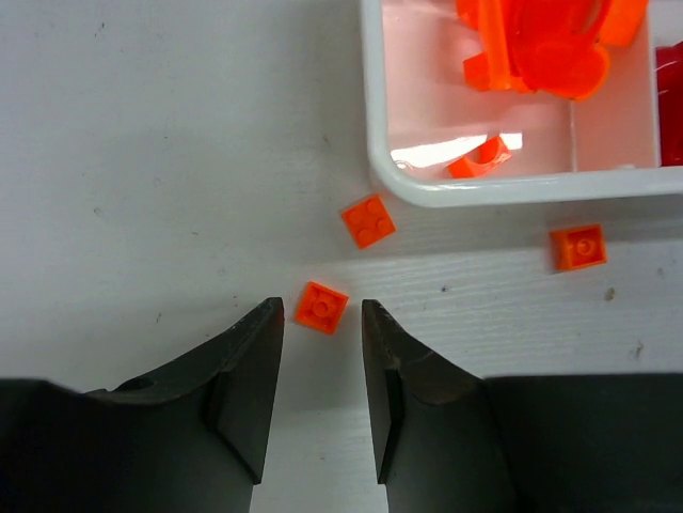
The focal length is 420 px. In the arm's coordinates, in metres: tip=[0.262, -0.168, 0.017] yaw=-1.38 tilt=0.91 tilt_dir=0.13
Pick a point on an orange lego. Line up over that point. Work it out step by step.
Orange lego: pixel (321, 307)
Spot straight below the gripper: (326, 305)
Offset right in the picture ≈ -0.002 m
Offset up in the picture ≈ -0.001 m
Picture right, in the arm's axes = (cos(yaw), sin(yaw)) = (cos(-1.38), sin(-1.38)) = (0.190, -0.982)
Picture up, in the arm's axes = (-sin(yaw), cos(yaw)) = (0.982, 0.190)
Move = offset right × picture right + offset up × picture up = -0.002 × (0.190, -0.982) + (-0.001) × (0.982, 0.190) = (-0.001, 0.002) m
New position = tip + move = (0.262, -0.168) + (-0.001, 0.002) = (0.261, -0.166) m
Length of the move = √((-0.001)² + 0.002²) = 0.002 m
Already lined up (within 0.02 m)? 0.002 < 0.02, so yes
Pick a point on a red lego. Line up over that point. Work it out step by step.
Red lego: pixel (580, 246)
Spot straight below the gripper: (326, 305)
Offset right in the picture ≈ 0.100 m
Offset up in the picture ≈ 0.021 m
Picture right, in the arm's axes = (cos(yaw), sin(yaw)) = (cos(-1.38), sin(-1.38)) = (0.190, -0.982)
Picture up, in the arm's axes = (-sin(yaw), cos(yaw)) = (0.982, 0.190)
Move = offset right × picture right + offset up × picture up = 0.100 × (0.190, -0.982) + 0.021 × (0.982, 0.190) = (0.040, -0.094) m
New position = tip + move = (0.262, -0.168) + (0.040, -0.094) = (0.302, -0.262) m
Length of the move = √(0.040² + (-0.094)²) = 0.102 m
Already lined up (within 0.02 m)? 0.102 ≥ 0.02, so no
